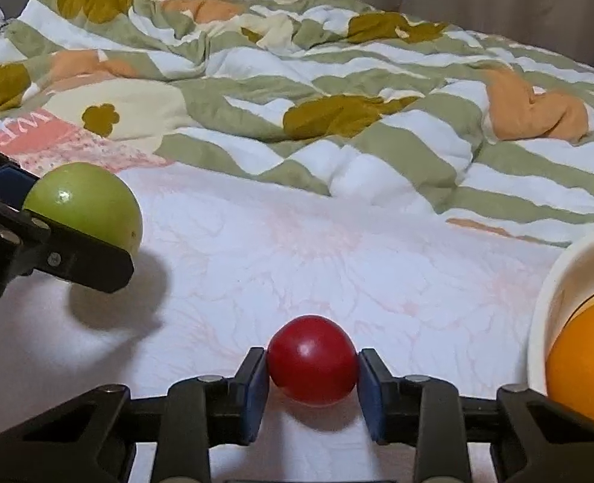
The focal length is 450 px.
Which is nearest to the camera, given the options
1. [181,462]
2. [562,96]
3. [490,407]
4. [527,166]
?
[181,462]

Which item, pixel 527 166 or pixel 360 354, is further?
pixel 527 166

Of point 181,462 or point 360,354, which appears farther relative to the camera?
point 360,354

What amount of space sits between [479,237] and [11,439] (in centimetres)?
24.2

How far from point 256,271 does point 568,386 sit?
0.489ft

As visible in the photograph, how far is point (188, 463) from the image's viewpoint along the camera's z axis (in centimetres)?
6.5

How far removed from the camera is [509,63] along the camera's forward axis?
0.85 metres

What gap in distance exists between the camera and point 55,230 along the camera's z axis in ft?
0.43

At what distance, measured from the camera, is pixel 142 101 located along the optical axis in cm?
67.7

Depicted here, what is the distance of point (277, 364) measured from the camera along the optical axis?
0.451 feet

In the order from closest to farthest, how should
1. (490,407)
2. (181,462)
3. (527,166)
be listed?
(181,462)
(490,407)
(527,166)

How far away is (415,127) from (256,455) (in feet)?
1.67

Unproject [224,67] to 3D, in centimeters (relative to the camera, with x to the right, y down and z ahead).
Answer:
(-13.6, -32.4, 79.5)

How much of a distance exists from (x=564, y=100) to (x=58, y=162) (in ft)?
2.57

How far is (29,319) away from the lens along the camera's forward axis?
0.652 ft

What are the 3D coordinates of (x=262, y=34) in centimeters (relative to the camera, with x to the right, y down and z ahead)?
(-7.7, -44.9, 91.0)

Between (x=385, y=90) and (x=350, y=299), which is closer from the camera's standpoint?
(x=350, y=299)

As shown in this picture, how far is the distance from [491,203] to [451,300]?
1.275ft

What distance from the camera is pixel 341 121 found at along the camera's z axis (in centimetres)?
62.7

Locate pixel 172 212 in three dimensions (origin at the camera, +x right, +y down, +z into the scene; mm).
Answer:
(-71, -17, 252)

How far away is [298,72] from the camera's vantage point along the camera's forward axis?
0.78 m

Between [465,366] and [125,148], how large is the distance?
31.0 centimetres

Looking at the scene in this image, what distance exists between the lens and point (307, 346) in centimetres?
13.6
